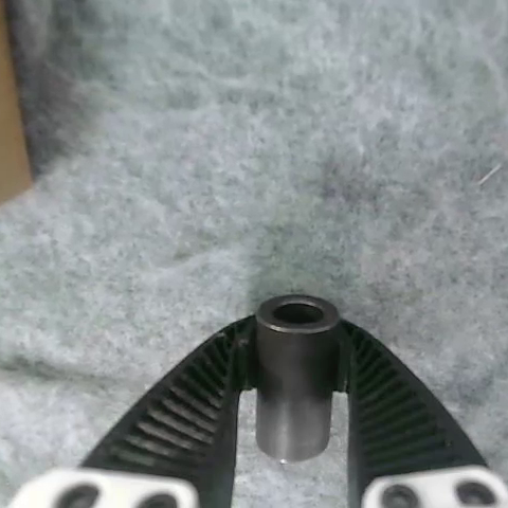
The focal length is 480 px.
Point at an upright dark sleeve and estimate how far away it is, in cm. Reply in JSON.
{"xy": [296, 393], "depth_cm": 10.7}
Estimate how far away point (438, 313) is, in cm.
12.0
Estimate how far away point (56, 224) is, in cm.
11.5
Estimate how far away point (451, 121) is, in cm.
10.4
